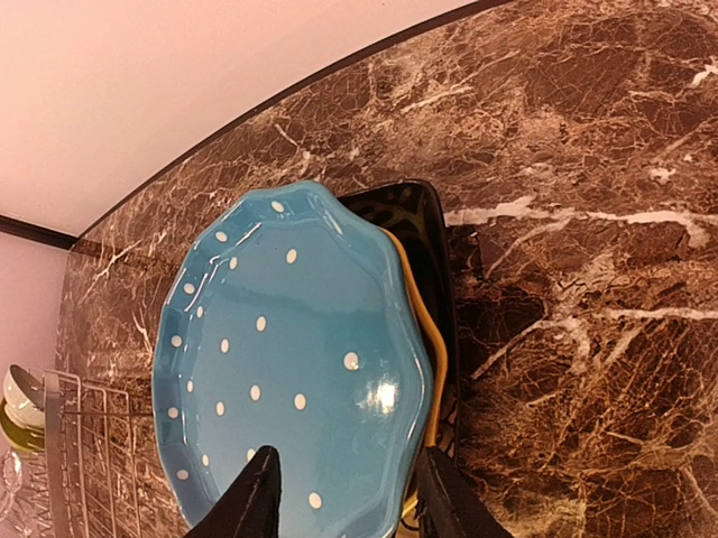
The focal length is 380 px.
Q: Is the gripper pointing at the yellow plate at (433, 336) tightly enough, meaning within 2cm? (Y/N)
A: N
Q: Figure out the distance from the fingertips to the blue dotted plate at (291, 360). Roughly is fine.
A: 8cm
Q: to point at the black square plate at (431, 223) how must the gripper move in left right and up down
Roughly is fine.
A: 4cm to the right / 3cm up
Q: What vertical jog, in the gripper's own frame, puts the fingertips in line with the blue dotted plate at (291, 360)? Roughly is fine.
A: 2cm down
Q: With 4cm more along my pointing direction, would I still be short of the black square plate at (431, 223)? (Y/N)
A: Y
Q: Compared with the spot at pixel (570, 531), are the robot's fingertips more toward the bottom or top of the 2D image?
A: top
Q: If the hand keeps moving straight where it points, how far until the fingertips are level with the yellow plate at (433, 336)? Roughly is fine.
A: 5cm
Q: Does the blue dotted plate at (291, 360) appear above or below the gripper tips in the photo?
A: above
